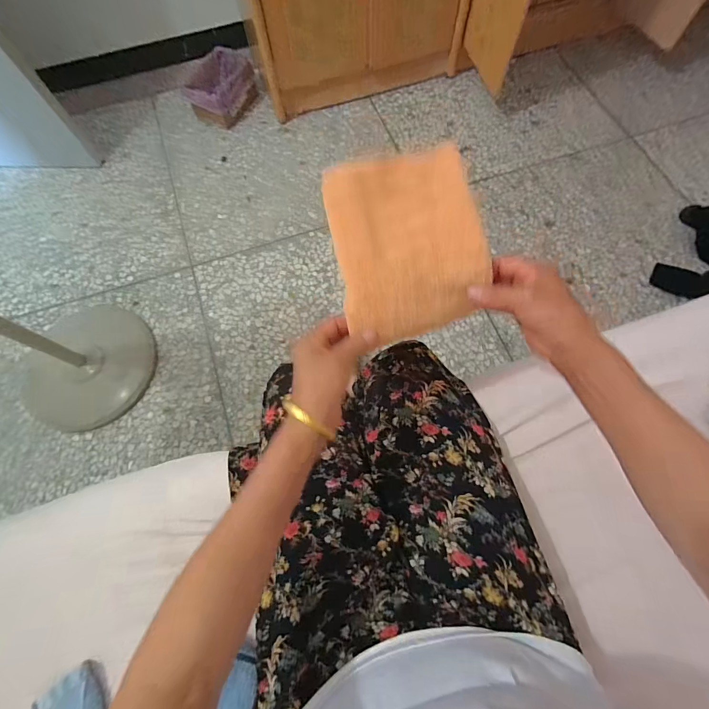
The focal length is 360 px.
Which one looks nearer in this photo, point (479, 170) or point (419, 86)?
point (479, 170)

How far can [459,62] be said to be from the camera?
153.8cm

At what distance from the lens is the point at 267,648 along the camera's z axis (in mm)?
411

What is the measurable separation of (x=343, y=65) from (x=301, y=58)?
16.8 centimetres

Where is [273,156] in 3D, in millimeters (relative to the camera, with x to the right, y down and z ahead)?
(-318, -774, 1416)

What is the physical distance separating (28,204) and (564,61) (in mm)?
2275

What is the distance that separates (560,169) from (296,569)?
1588 mm

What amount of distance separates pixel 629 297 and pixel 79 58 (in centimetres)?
205.4

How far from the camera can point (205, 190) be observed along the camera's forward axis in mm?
1358

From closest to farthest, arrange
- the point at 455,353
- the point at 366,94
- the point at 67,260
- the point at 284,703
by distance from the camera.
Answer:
the point at 284,703 < the point at 455,353 < the point at 67,260 < the point at 366,94

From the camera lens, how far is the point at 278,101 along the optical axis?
4.675 feet

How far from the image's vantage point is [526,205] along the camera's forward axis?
1.30m

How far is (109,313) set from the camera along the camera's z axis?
1.19 m

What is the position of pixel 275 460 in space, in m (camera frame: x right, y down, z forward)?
(-0.067, 0.089, 0.306)

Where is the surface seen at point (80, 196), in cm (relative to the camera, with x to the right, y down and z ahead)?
(-102.0, -58.9, 134.4)

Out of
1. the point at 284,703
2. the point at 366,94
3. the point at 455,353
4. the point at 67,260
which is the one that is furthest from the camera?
the point at 366,94

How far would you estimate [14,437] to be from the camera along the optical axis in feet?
3.52

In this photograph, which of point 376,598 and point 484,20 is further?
point 484,20

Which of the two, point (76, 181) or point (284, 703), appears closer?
point (284, 703)

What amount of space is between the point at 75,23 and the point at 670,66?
2370 mm

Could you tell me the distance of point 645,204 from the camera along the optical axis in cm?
129.2

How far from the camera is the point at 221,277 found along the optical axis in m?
1.21

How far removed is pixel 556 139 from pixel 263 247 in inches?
48.66
